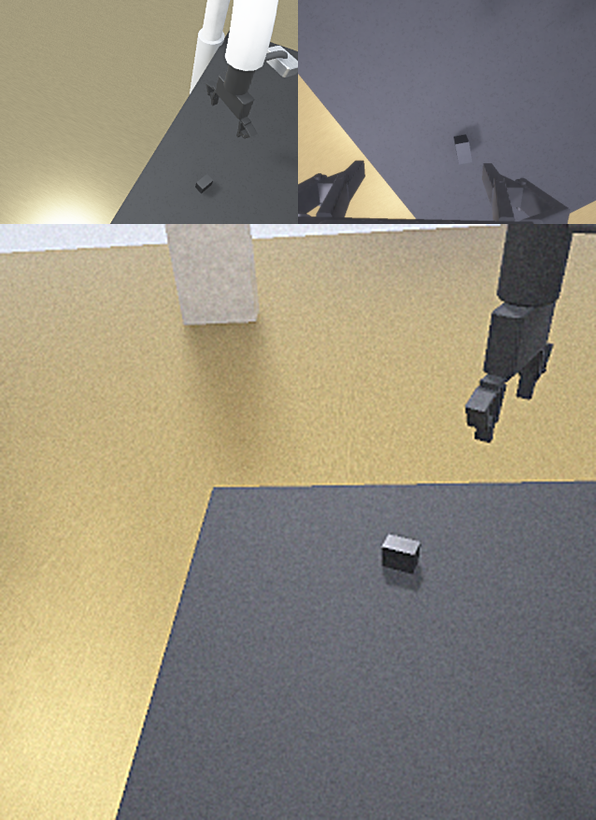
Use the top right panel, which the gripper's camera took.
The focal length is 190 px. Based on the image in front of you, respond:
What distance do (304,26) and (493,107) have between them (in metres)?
0.321

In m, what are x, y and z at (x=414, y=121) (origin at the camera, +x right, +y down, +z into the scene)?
(-0.055, 0.016, 0.331)

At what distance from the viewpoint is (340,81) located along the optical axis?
0.303 meters

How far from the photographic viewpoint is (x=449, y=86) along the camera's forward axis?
31.7cm

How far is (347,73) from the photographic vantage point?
0.982 ft

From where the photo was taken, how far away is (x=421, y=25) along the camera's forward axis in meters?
0.285

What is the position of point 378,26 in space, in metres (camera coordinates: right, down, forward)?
(-0.104, -0.129, 0.282)

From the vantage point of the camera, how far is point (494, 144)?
0.354 meters

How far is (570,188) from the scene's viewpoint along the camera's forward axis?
0.392 m

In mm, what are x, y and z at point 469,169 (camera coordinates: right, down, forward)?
(39, 104, 366)

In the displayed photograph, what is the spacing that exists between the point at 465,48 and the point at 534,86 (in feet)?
0.432

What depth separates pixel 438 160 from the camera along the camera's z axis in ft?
1.170

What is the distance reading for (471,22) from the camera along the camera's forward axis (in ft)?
0.947

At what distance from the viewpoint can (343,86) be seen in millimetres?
305
